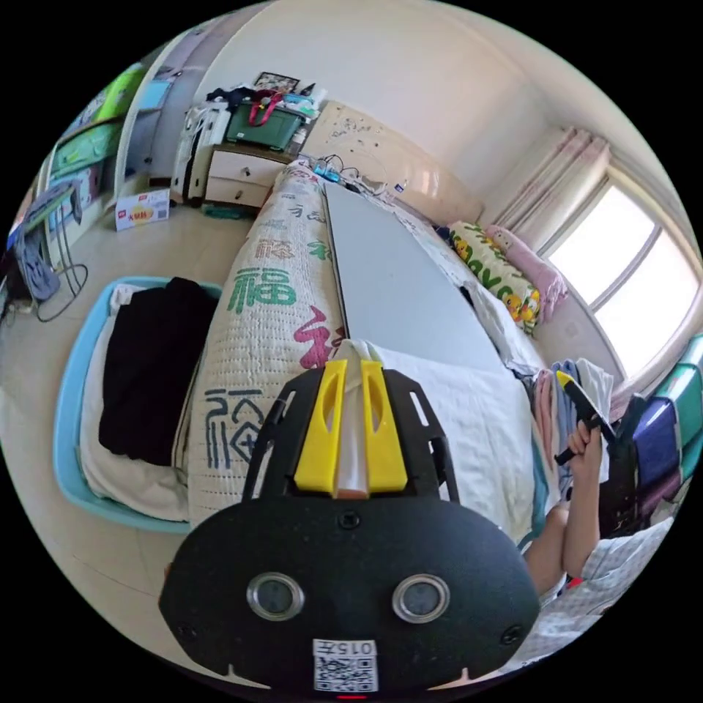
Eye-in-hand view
<question>How far off is point (447, 250) from whoever took this picture? Roughly is fine.</question>
<answer>Around 117 centimeters</answer>
<question>How far off is point (400, 501) from whoever took this picture? Roughly is fine.</question>
<answer>Around 5 centimeters</answer>
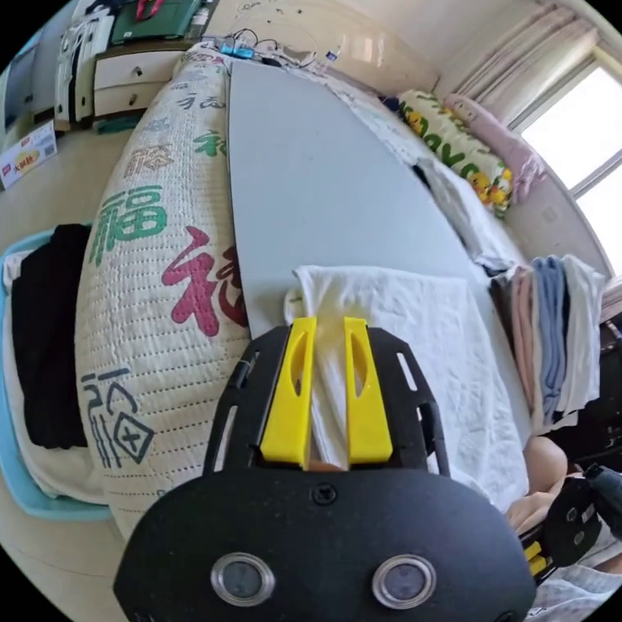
<question>How far off is point (209, 171) from whoever took this picture? Roughly is fine.</question>
<answer>Around 24 centimeters</answer>
<question>How far off is point (385, 308) from whoever took this picture? Roughly is fine.</question>
<answer>Around 21 centimeters</answer>
